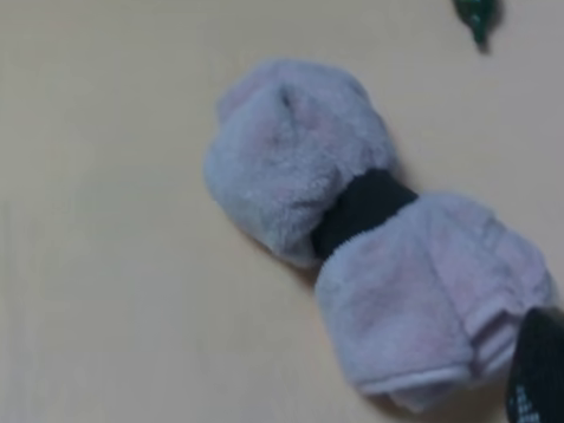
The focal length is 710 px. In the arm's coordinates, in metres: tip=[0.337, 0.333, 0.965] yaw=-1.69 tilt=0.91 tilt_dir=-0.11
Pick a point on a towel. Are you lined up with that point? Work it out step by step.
Towel: pixel (374, 241)
Going straight down, the gripper lands: below the picture
Gap right in the picture ≈ 0.072 m
Gap up in the picture ≈ 0.099 m
Picture right, in the arm's axes = (cos(yaw), sin(yaw)) = (cos(-1.69), sin(-1.69)) = (-0.119, -0.993)
Picture up, in the arm's axes = (-sin(yaw), cos(yaw)) = (0.993, -0.119)
Move = gap right × picture right + gap up × picture up = 0.072 × (-0.119, -0.993) + 0.099 × (0.993, -0.119) = (0.090, -0.083) m
New position = tip + move = (0.337, 0.333) + (0.090, -0.083) = (0.427, 0.250) m
Distance to move = √(0.090² + (-0.083)²) = 0.122 m
Lined up (within 0.02 m)? 0.122 ≥ 0.02, so no
